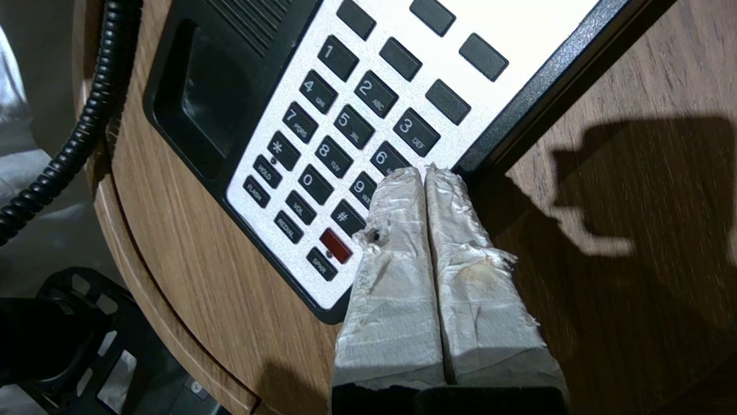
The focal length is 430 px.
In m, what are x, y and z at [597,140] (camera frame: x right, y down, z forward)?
(0.086, -0.025, 0.158)

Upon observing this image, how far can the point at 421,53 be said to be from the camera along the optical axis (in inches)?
5.49

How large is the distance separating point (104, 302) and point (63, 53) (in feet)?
0.915

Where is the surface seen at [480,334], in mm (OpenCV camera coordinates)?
(19, 22, 74)

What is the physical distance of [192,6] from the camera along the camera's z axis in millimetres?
188

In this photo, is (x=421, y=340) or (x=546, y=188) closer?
(x=421, y=340)

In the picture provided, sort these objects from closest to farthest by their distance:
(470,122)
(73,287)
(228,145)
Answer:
(470,122) < (228,145) < (73,287)

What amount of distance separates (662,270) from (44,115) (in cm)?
53.5

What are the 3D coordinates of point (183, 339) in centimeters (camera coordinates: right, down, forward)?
(-11.8, 8.4, 27.6)

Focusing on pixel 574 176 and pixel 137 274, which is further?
pixel 137 274

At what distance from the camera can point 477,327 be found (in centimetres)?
7.5

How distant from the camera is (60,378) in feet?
1.604

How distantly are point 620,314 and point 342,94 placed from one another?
138mm

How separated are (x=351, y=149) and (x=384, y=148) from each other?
0.014 metres

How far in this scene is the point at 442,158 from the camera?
0.144m

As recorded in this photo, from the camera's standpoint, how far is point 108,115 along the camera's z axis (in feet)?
0.895

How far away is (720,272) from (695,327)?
22 millimetres

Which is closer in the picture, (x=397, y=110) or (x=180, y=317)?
(x=397, y=110)

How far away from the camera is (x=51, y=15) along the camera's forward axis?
41.8 centimetres

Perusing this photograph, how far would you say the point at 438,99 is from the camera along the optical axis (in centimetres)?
14.0

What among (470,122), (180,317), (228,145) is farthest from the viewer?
(180,317)

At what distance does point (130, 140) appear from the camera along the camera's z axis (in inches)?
10.90
